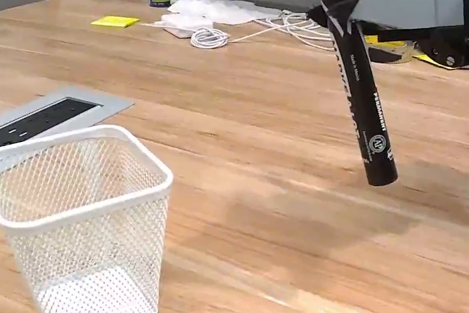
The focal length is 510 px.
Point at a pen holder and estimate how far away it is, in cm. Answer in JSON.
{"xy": [97, 181], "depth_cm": 35.6}
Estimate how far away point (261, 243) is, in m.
0.426
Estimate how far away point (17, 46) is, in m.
0.886
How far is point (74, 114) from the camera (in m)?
0.630
